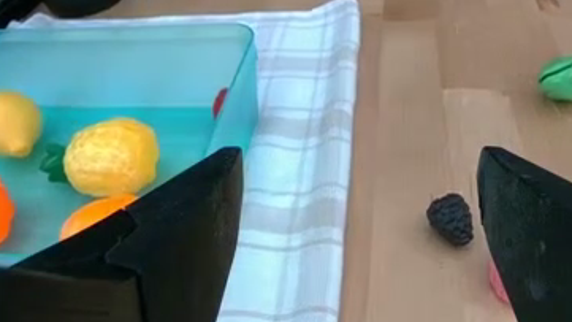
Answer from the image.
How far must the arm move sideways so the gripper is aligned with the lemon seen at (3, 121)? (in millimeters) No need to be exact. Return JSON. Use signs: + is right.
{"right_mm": -217}
